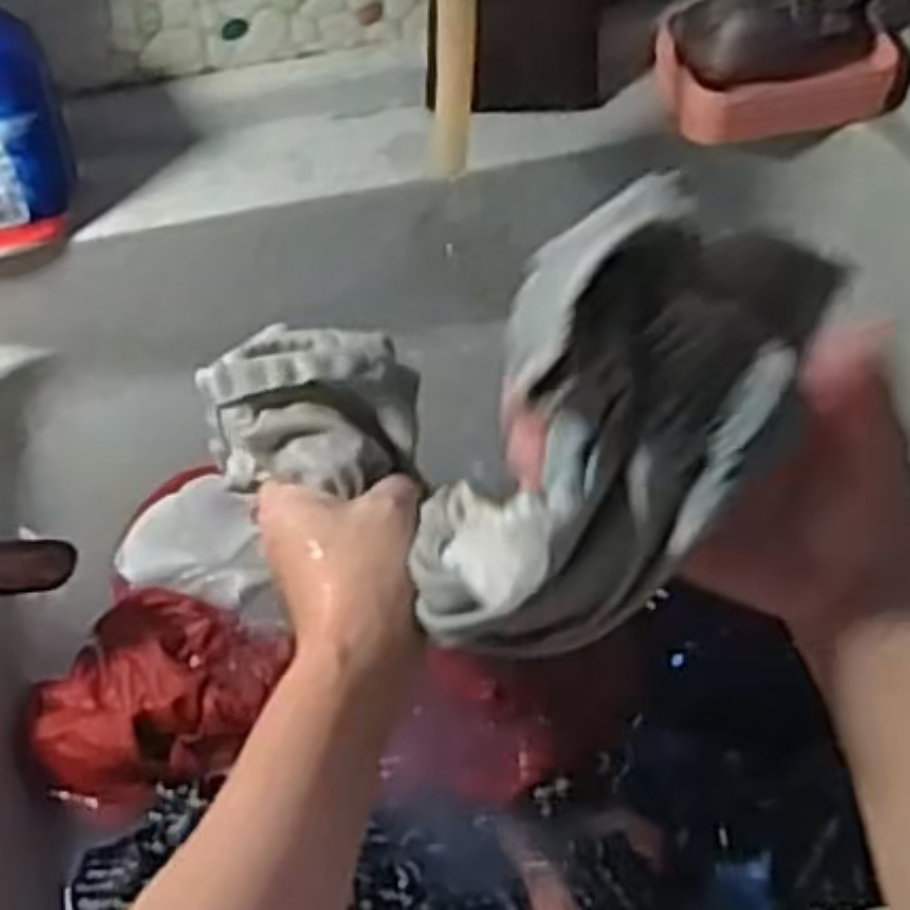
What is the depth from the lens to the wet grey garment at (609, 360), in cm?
49.1
